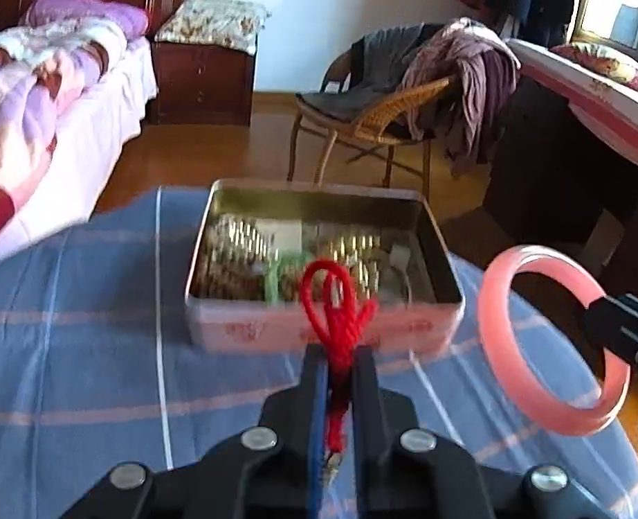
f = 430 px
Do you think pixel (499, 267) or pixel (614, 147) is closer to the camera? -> Pixel (499, 267).
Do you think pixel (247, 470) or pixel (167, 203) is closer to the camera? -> Pixel (247, 470).
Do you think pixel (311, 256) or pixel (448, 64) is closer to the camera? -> Pixel (311, 256).
